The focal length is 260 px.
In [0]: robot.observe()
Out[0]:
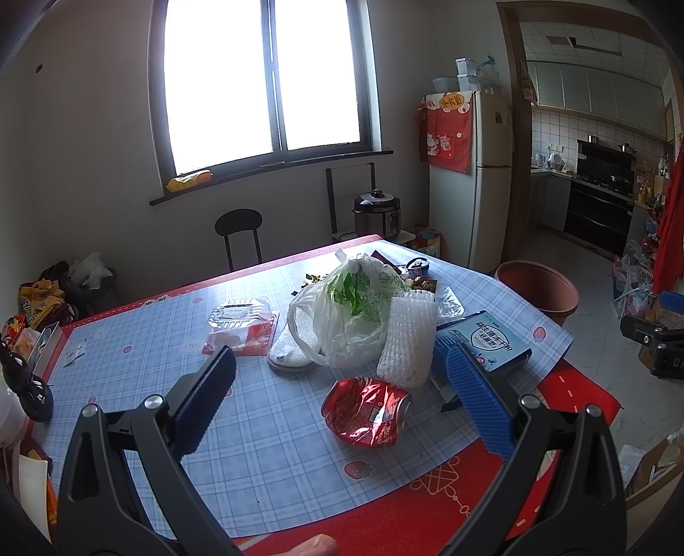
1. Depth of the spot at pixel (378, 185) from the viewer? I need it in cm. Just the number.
177.5
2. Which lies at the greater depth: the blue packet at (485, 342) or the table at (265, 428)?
blue packet
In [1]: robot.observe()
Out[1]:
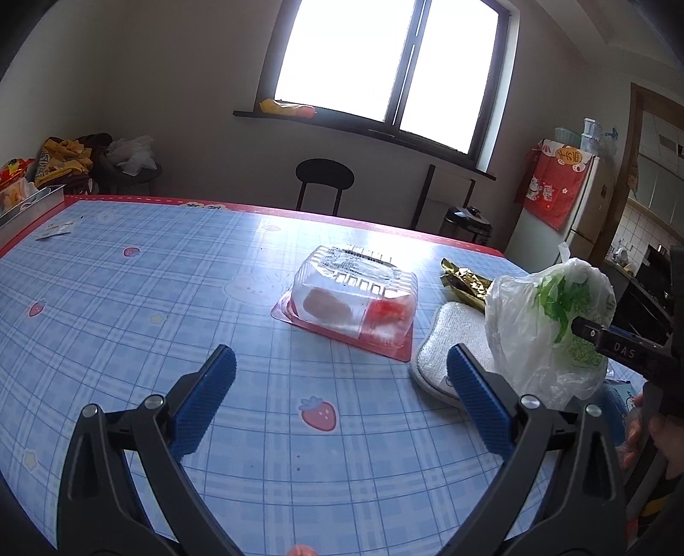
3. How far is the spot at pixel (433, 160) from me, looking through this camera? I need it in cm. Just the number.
132.1
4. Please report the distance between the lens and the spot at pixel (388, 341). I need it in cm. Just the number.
24.5
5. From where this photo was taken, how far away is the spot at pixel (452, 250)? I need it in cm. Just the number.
52.6
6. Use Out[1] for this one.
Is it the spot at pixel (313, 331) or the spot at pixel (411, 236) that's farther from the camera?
spot at pixel (411, 236)
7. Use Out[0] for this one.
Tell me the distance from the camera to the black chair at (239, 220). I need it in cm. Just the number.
116.8
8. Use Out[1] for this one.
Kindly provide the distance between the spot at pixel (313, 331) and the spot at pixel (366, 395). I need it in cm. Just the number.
7.9
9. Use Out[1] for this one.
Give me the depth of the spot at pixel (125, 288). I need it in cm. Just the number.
21.3
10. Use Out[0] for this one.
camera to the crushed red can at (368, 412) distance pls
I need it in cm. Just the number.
27.4
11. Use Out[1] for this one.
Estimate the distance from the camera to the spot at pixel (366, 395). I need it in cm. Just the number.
19.1
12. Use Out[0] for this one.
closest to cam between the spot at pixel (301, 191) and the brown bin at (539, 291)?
brown bin at (539, 291)
